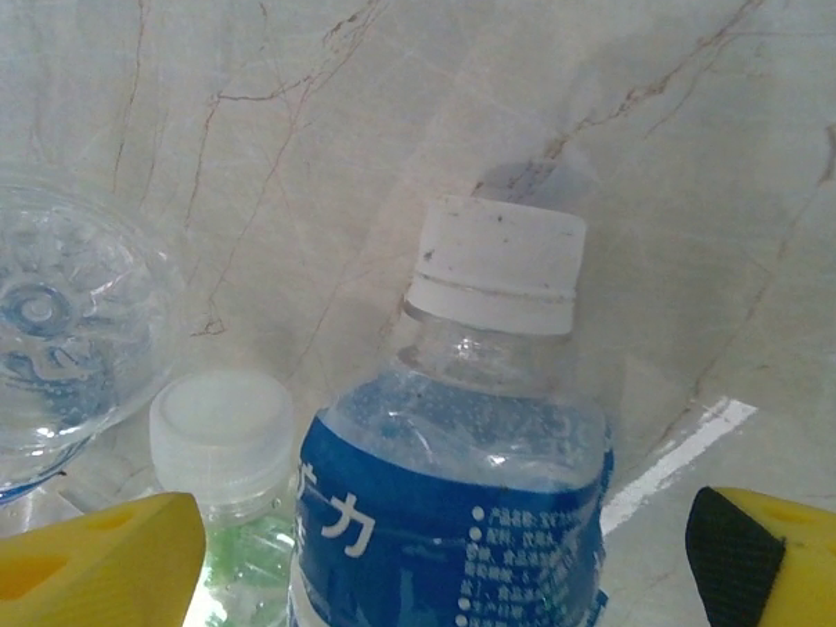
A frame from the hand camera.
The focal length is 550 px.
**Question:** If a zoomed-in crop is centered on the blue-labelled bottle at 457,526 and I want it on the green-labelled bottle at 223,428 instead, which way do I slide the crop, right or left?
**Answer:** left

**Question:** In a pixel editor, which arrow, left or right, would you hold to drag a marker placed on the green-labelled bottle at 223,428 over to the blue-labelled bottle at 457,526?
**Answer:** right

